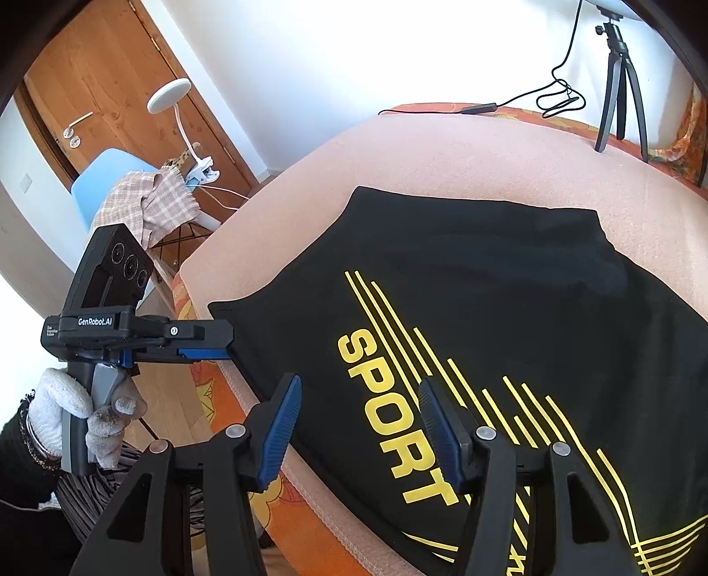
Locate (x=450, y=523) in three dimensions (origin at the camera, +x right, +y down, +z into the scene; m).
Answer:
(0.044, 0.103, 0.094)

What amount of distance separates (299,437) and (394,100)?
708 millimetres

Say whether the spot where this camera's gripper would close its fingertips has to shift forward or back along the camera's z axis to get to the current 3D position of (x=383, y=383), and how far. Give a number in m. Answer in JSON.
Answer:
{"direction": "forward", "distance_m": 0.026}

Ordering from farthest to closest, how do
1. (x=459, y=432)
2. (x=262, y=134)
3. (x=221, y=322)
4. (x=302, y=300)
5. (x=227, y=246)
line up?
(x=262, y=134), (x=227, y=246), (x=302, y=300), (x=221, y=322), (x=459, y=432)

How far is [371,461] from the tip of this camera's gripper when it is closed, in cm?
4.6

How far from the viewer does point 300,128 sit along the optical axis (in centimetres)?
89.3

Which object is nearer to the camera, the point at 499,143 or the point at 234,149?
the point at 499,143

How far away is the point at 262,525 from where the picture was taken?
12.5 centimetres

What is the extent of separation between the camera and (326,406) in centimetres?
15.9

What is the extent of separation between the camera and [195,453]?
0.066 meters

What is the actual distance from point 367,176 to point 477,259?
0.697ft

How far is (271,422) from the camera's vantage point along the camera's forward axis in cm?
8.3

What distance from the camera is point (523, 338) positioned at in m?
0.135

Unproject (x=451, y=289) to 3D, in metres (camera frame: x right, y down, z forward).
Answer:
(0.062, -0.012, 0.172)

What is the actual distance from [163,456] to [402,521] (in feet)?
0.366

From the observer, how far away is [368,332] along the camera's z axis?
17.8cm

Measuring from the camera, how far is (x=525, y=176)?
0.220m

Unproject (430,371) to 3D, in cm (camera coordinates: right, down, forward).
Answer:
(4.2, 3.6, 14.9)

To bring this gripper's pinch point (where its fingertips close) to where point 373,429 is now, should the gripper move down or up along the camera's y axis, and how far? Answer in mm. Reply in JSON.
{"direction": "down", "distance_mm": 31}

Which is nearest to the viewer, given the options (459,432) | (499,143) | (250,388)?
(459,432)

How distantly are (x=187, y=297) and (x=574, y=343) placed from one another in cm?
42.2

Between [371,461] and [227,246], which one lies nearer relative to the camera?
[371,461]

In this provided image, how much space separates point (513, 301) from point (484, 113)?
393 mm

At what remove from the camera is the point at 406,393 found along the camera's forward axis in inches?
5.77

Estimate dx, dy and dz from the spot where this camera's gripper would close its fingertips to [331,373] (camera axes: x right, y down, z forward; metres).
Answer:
(-0.018, 0.006, 0.041)

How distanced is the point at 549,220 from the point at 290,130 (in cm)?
113.6
